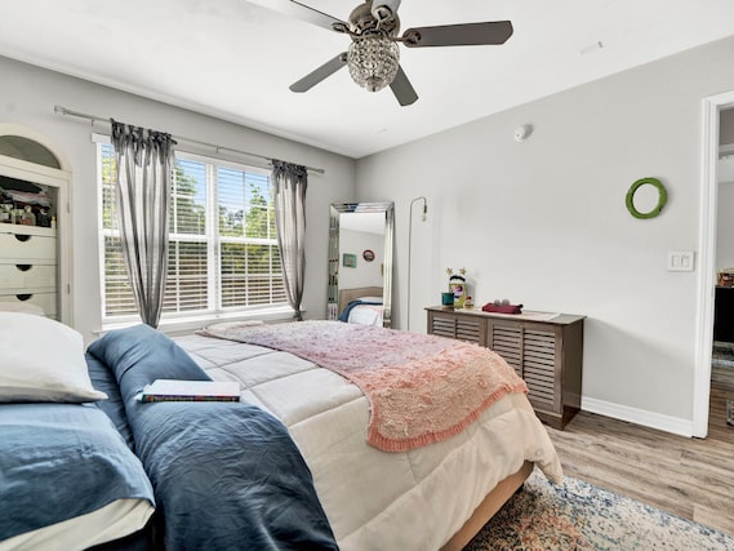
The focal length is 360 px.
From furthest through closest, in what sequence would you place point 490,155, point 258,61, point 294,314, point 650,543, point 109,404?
point 294,314 → point 490,155 → point 258,61 → point 650,543 → point 109,404

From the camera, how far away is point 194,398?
3.27 ft

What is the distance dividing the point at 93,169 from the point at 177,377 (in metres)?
2.52

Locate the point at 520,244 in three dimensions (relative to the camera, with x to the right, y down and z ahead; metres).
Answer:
(1.39, -0.28, 3.24)

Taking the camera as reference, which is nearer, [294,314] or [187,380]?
[187,380]

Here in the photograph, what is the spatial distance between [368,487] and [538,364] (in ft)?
6.88

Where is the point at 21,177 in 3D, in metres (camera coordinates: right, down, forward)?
(-2.17, -0.61, 2.27)

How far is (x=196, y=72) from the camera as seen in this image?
2.67 meters

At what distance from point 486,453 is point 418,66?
2479mm

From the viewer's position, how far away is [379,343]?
6.25 ft

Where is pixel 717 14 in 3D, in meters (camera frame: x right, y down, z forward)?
(2.01, -1.49, 2.04)

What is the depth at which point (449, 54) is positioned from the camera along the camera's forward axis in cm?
241

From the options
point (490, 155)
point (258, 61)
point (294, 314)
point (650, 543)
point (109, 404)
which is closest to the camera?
point (109, 404)

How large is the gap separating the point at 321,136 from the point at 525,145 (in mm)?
2109

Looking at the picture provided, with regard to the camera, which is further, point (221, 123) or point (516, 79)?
point (221, 123)

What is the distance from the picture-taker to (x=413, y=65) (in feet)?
8.35

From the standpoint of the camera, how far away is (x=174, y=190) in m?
3.30

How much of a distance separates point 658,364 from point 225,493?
301cm

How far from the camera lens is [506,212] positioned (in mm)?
3337

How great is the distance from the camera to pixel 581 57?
246 cm

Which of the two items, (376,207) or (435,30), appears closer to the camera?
(435,30)

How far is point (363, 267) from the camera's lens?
14.3 ft

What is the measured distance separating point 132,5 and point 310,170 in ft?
7.70
